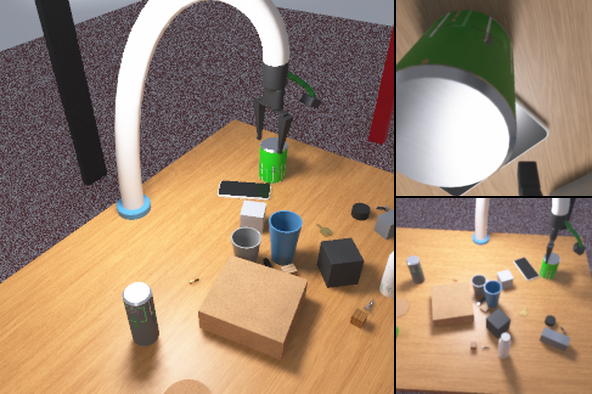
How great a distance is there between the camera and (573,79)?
228 mm

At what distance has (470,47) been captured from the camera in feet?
0.438

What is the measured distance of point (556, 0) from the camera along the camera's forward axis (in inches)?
7.65

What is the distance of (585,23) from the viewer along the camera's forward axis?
0.202 m

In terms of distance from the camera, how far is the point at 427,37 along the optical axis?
148 millimetres

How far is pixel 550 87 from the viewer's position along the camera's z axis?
0.765 ft

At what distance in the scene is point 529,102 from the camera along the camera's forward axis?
243 mm

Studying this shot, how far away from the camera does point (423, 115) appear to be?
0.119 m
